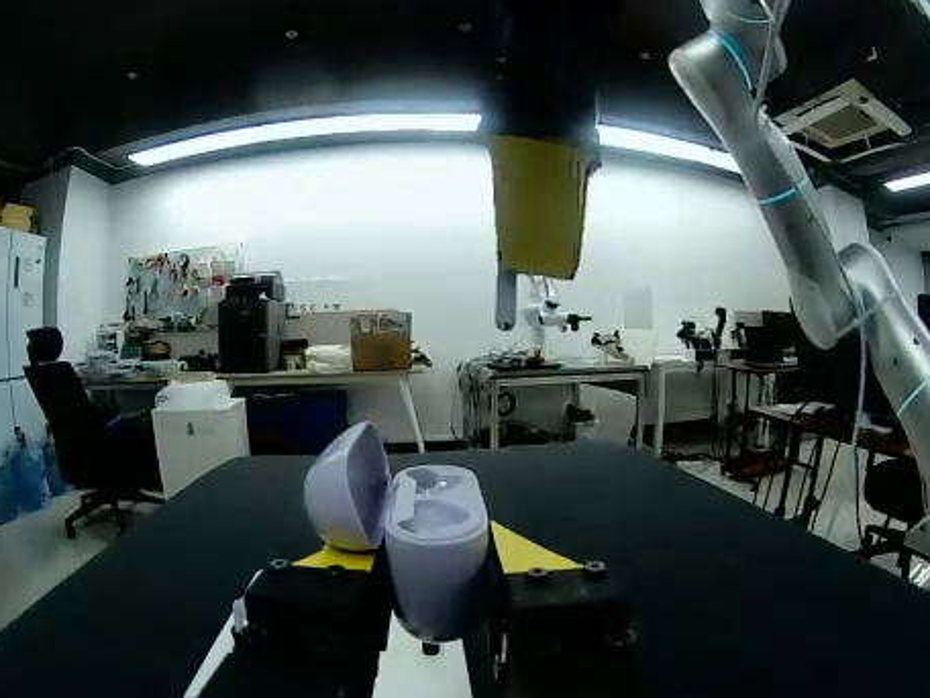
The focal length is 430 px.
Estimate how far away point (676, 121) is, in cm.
271.8
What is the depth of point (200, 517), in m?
0.417
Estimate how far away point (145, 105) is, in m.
2.324
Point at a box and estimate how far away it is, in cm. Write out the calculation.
Pixel: (380, 331)
Opposite edges: (381, 311), (381, 370)
Apparent span = 370 − 311 = 59 px
True span ≈ 34.5 cm
Distance from the camera = focal length × true span / apparent span = 430 × 34.5 / 59 = 251.4 cm
